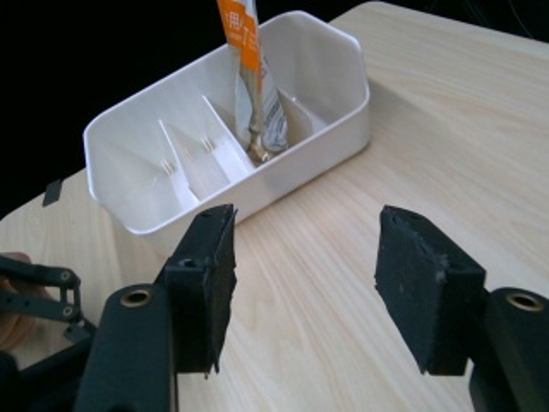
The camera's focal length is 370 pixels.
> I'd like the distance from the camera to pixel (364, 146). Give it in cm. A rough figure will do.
It's roughly 33 cm from the lens.
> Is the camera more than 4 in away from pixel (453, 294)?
Nope.
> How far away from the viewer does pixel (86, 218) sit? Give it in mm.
That's 415 mm.
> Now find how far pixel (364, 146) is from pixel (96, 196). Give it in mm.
They're about 222 mm apart.
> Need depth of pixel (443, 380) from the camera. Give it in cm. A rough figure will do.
Approximately 20 cm.
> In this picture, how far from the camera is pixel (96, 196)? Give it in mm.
Roughly 271 mm from the viewpoint.
